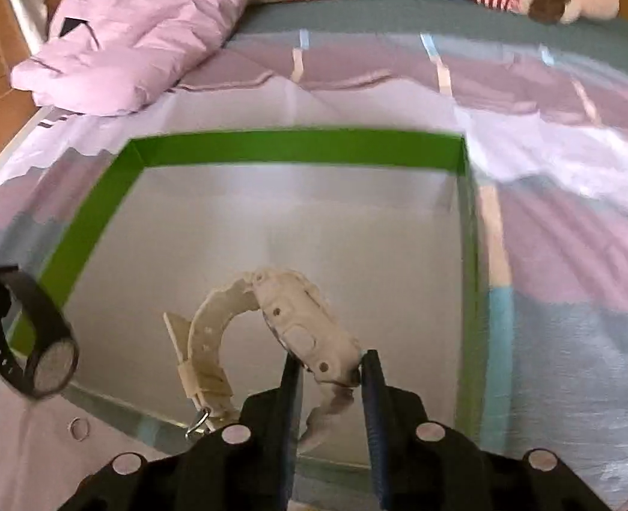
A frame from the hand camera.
<question>For the log: distance between the point at pixel (147,10) and the green cardboard box at pixel (292,145), in millimeters?</question>
<answer>Somewhere around 462 mm.</answer>
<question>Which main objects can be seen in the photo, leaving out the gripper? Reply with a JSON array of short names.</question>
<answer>["cream watch", "black watch", "shallow box with green edges", "small metal ring", "pink puffy fabric item", "patterned bedspread", "part of a plush toy"]</answer>
<question>Need depth of point (68,394) from the camera. Give it in millimeters.</question>
<answer>I'd say 234 mm.</answer>
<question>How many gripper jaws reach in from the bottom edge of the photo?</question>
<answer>Two jaws</answer>
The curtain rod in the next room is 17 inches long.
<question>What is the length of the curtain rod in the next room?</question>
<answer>17 inches</answer>
<question>Check: the cream plastic watch at pixel (303,335) nearer than 40 mm to camera? Reply YES or NO.</question>
<answer>NO</answer>
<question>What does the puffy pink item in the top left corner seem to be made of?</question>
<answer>It seems to be made of soft, padded fabric.</answer>
